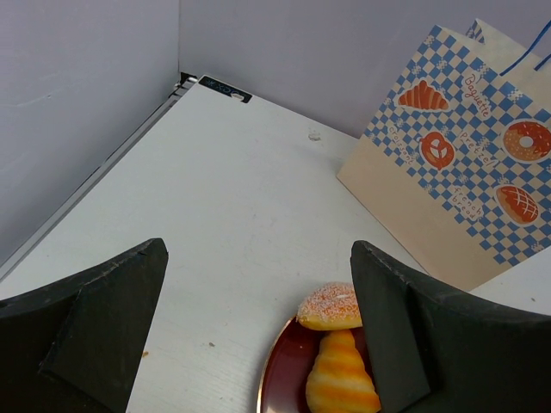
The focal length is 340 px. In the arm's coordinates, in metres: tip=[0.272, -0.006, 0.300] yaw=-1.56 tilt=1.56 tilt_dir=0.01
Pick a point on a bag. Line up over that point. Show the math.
Bag: at (448, 165)
Where the gripper would land: (196, 384)
Gap right in the image ~ 0.284 m
Gap up in the image ~ 0.248 m
Image right, in the arm's axes = (cos(yaw), sin(yaw)) = (cos(-1.56), sin(-1.56)) = (0.011, -1.000)
Image up, in the arm's axes = (-sin(yaw), cos(yaw)) = (1.000, 0.011)
Move = gap right * image right + gap up * image up = 0.284 * (0.011, -1.000) + 0.248 * (1.000, 0.011) = (0.251, -0.281) m
Target = tip + move = (0.272, -0.006) + (0.251, -0.281) = (0.523, -0.287) m
Distance to move = sqrt(0.251**2 + (-0.281)**2) = 0.377 m
Lined up before moving (within 0.02 m)? 0.377 >= 0.02, so no
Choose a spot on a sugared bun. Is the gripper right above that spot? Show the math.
Sugared bun: at (330, 309)
Where the gripper would land: (196, 384)
Gap right in the image ~ 0.133 m
Gap up in the image ~ 0.071 m
Image right, in the arm's axes = (cos(yaw), sin(yaw)) = (cos(-1.56), sin(-1.56)) = (0.011, -1.000)
Image up, in the arm's axes = (-sin(yaw), cos(yaw)) = (1.000, 0.011)
Move = gap right * image right + gap up * image up = 0.133 * (0.011, -1.000) + 0.071 * (1.000, 0.011) = (0.072, -0.132) m
Target = tip + move = (0.272, -0.006) + (0.072, -0.132) = (0.344, -0.138) m
Distance to move = sqrt(0.072**2 + (-0.132)**2) = 0.150 m
Lined up (within 0.02 m)? 0.150 >= 0.02, so no
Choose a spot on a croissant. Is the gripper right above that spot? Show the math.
Croissant: at (339, 386)
Where the gripper would land: (196, 384)
Gap right in the image ~ 0.146 m
Gap up in the image ~ -0.004 m
Image right, in the arm's axes = (cos(yaw), sin(yaw)) = (cos(-1.56), sin(-1.56)) = (0.011, -1.000)
Image up, in the arm's axes = (-sin(yaw), cos(yaw)) = (1.000, 0.011)
Move = gap right * image right + gap up * image up = 0.146 * (0.011, -1.000) + (-0.004) * (1.000, 0.011) = (-0.002, -0.146) m
Target = tip + move = (0.272, -0.006) + (-0.002, -0.146) = (0.270, -0.152) m
Distance to move = sqrt((-0.002)**2 + (-0.146)**2) = 0.146 m
Lined up (within 0.02 m)? 0.146 >= 0.02, so no
